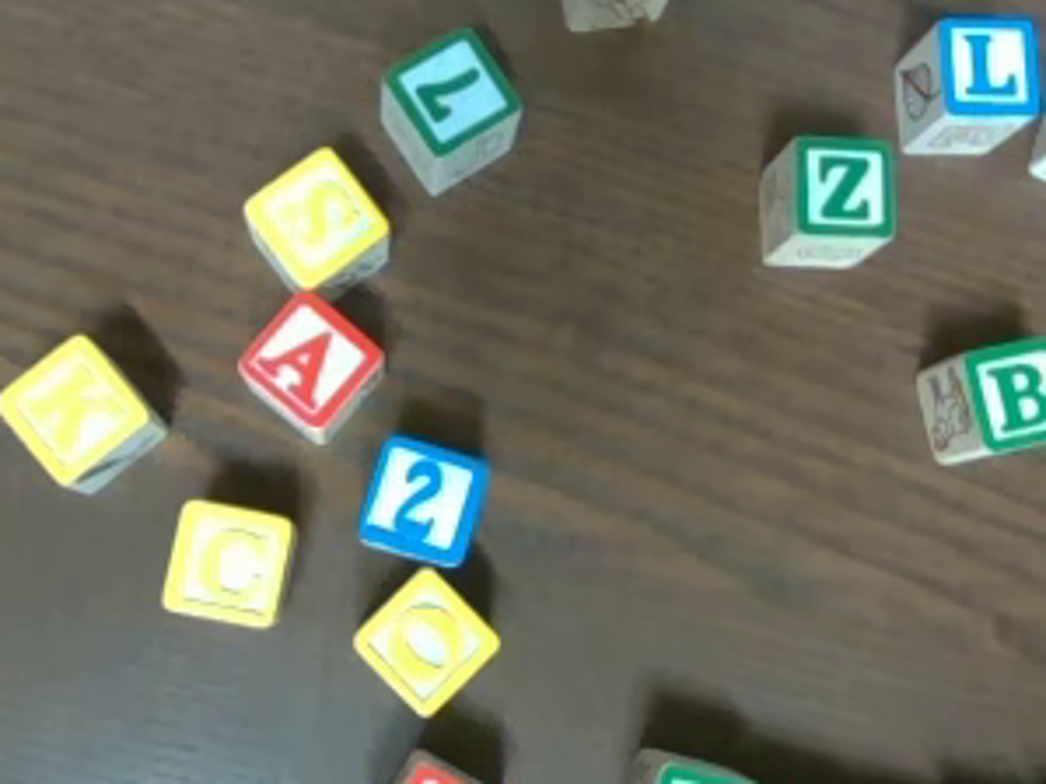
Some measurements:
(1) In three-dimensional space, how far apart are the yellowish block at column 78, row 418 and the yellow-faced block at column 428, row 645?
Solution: 0.111 metres
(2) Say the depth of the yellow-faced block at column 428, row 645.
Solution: 0.307 metres
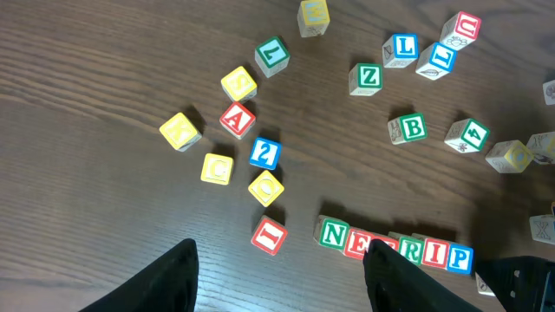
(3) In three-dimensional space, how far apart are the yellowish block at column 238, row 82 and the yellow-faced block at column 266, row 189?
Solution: 0.122 metres
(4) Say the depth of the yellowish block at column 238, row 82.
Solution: 0.312 metres
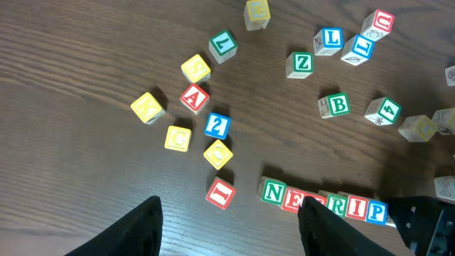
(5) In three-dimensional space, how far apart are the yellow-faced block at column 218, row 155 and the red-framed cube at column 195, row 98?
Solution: 0.082 metres
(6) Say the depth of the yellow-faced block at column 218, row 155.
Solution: 0.307 metres
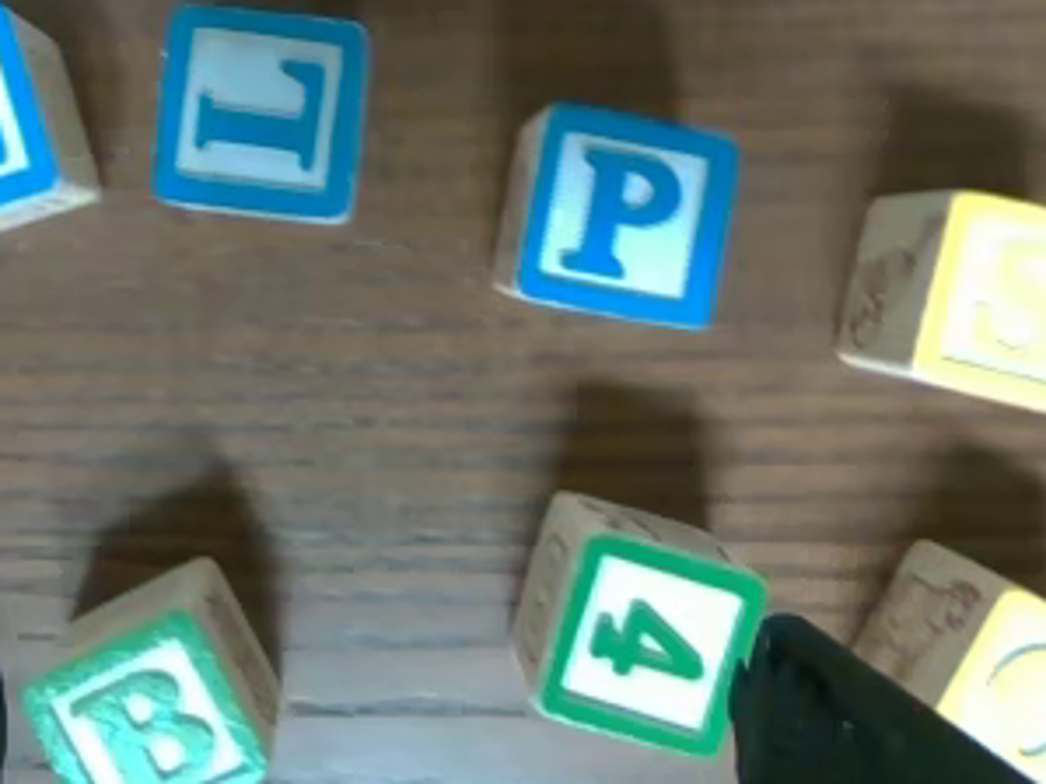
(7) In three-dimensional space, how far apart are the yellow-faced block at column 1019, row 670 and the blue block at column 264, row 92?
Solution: 0.146 metres
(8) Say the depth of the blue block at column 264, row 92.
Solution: 0.172 metres
